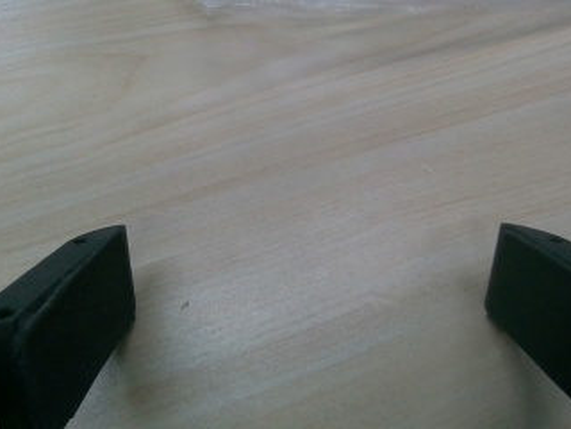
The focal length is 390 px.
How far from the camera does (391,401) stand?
91 millimetres

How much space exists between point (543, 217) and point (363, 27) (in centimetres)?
9.2

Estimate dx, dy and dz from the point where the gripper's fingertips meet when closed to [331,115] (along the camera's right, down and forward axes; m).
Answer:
(0.010, -0.040, 0.015)

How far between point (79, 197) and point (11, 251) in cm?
2.3

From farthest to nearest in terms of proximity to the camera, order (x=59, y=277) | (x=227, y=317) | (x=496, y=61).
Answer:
(x=496, y=61) → (x=227, y=317) → (x=59, y=277)

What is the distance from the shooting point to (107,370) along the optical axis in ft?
0.30

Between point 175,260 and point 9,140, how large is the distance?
2.78 inches

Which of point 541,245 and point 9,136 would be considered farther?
point 9,136

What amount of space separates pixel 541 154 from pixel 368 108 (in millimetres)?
56

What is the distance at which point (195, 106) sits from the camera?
129 mm

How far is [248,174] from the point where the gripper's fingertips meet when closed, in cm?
2.6

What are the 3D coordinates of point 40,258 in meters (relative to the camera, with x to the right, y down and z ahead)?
(-0.067, 0.012, 0.102)

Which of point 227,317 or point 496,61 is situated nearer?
point 227,317

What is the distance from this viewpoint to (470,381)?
93mm

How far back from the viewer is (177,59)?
0.14 metres

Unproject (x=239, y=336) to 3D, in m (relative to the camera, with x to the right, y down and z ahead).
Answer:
(-0.011, 0.030, 0.096)

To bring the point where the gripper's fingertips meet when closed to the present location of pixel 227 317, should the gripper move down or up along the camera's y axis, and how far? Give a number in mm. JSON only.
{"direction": "down", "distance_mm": 18}

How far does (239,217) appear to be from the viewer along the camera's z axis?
4.36 inches

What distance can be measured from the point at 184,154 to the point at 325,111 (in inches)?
1.91

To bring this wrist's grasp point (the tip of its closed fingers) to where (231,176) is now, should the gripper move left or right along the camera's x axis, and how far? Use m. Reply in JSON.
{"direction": "left", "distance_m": 0.022}

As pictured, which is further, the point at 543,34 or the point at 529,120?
the point at 543,34

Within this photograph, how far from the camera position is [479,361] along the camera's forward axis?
0.314 ft

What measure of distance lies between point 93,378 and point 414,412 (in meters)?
0.07

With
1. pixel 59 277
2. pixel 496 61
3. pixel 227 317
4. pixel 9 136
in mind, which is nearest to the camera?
pixel 59 277

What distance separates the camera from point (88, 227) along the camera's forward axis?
107 millimetres

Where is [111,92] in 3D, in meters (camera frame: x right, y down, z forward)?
(-0.060, -0.042, 0.130)

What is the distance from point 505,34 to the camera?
0.15m
